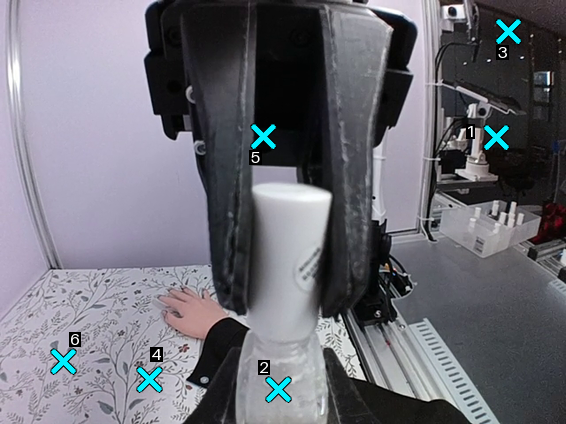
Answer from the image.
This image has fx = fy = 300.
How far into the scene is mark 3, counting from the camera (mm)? 2602 millimeters from the camera.
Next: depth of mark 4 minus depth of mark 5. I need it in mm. Just about 238 millimeters.
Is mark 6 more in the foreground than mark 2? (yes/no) No.
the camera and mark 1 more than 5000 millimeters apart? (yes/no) No.
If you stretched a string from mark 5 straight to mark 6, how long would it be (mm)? approx 505 millimeters
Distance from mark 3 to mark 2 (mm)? 4476 millimeters or so.
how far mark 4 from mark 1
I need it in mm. approx 4448 millimeters
